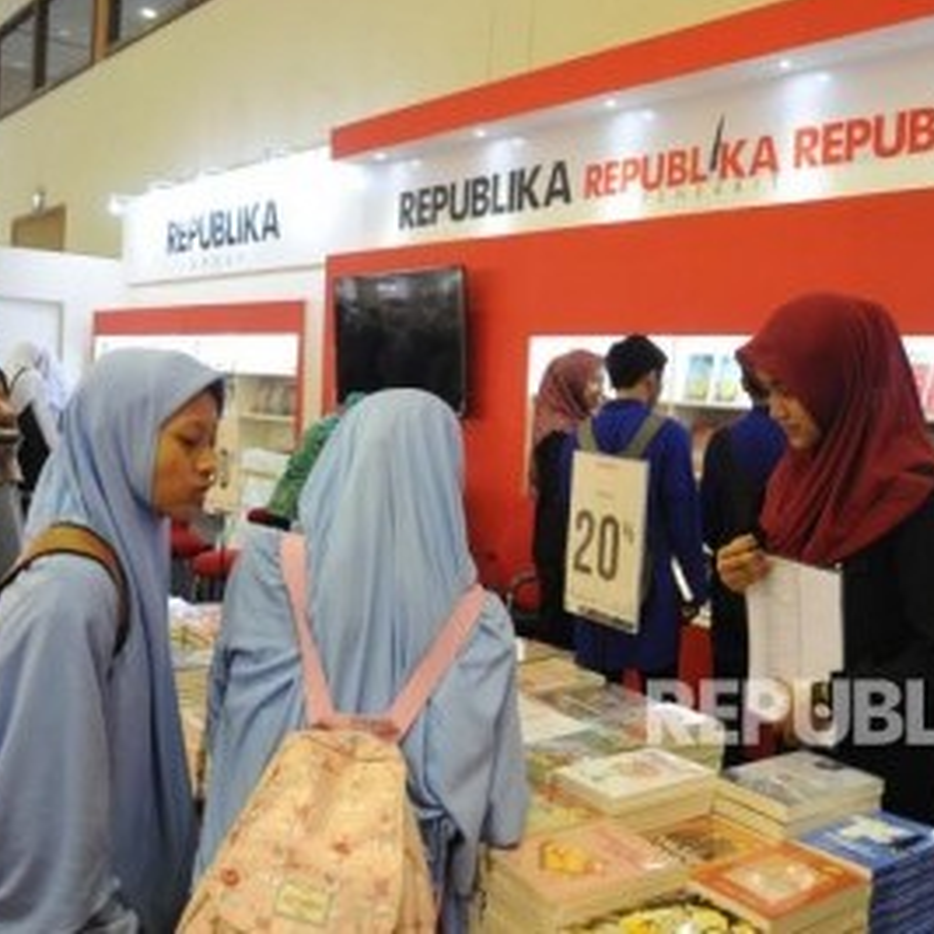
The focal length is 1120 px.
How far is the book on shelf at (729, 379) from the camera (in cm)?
484.0
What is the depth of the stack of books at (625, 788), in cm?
172.4
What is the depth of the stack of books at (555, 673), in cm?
232.6
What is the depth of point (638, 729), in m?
2.033
